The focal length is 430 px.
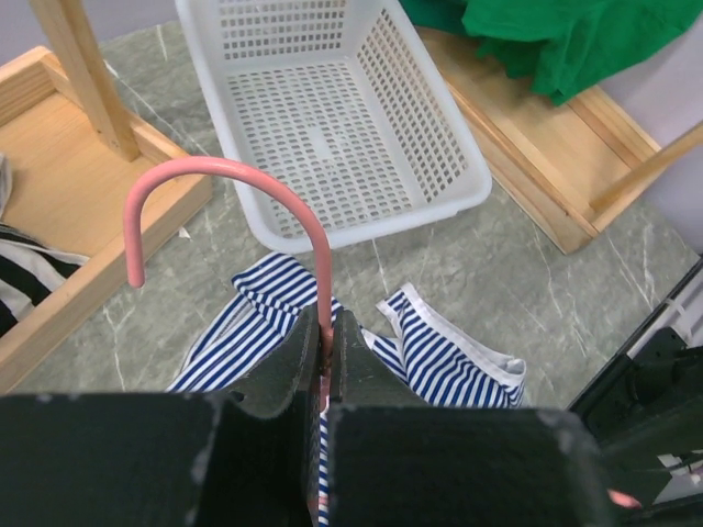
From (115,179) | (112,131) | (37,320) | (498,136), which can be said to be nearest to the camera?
(37,320)

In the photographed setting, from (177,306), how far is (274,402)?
0.407 meters

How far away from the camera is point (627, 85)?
0.637m

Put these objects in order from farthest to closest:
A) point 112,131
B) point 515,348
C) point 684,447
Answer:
point 515,348, point 112,131, point 684,447

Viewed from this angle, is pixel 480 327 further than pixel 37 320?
Yes

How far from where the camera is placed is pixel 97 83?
378mm

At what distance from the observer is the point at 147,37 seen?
0.559m

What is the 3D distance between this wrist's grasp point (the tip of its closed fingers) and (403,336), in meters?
0.309

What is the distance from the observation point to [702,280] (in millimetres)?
619

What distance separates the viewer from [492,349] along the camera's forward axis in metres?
0.505

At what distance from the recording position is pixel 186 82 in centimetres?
54.6

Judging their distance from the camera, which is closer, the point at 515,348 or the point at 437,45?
the point at 515,348

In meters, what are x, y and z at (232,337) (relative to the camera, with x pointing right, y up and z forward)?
(-0.120, -0.073, 0.438)

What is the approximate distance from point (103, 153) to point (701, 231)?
842mm

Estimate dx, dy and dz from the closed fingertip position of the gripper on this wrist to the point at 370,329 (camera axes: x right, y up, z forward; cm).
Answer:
(2.9, -5.3, 33.1)

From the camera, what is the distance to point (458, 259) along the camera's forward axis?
0.540 m

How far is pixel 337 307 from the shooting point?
0.470 meters

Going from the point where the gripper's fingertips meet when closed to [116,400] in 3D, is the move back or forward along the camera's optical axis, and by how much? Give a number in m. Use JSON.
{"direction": "back", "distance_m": 0.115}

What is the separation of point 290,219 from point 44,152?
276 mm

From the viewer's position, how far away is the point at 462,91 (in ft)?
2.100

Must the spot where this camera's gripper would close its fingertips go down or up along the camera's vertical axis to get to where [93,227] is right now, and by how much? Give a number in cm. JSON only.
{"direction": "up", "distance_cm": 5.8}

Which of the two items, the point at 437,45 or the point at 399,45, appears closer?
the point at 399,45

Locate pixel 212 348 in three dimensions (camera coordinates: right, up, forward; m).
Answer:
(-0.135, -0.081, 0.423)

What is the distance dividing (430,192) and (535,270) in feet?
0.575

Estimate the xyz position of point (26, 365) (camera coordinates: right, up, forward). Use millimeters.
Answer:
(-287, -88, 378)

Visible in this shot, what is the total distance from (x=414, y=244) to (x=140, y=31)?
456 mm

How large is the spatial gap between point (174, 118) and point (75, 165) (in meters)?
0.125
